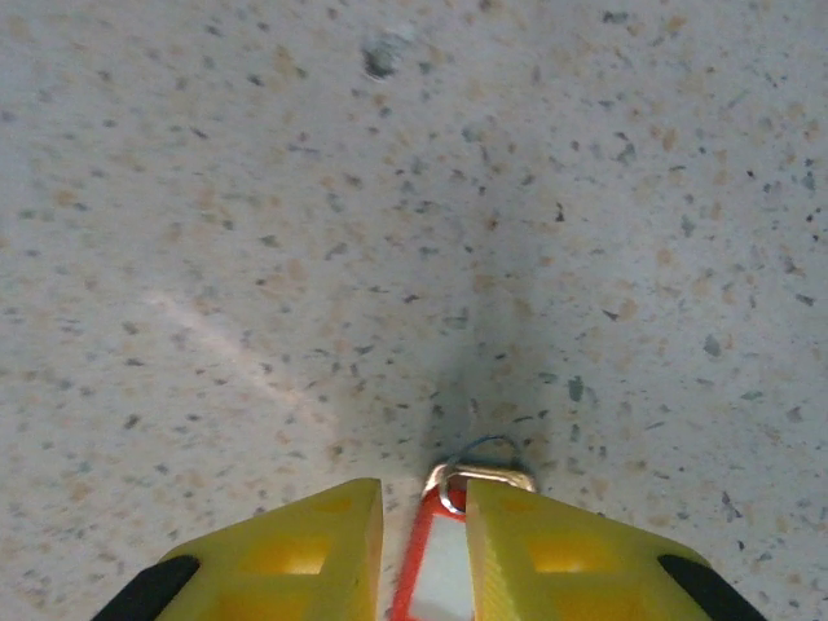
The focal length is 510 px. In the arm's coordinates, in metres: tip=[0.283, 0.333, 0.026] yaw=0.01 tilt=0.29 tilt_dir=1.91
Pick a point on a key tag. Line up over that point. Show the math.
Key tag: at (435, 578)
Where the gripper would land: (429, 466)
Gap right in the picture ≈ 0.002 m
Gap up in the picture ≈ -0.028 m
Picture right, in the arm's axes = (cos(yaw), sin(yaw)) = (cos(0.01), sin(0.01)) = (1.000, 0.010)
Picture up, in the arm's axes = (-sin(yaw), cos(yaw)) = (-0.010, 1.000)
Move = gap right × picture right + gap up × picture up = 0.002 × (1.000, 0.010) + (-0.028) × (-0.010, 1.000) = (0.002, -0.028) m
Target = tip + move = (0.283, 0.333) + (0.002, -0.028) = (0.285, 0.305) m
Length of the move = √(0.002² + (-0.028)²) = 0.028 m
Already lined up (within 0.02 m)? 0.028 ≥ 0.02, so no
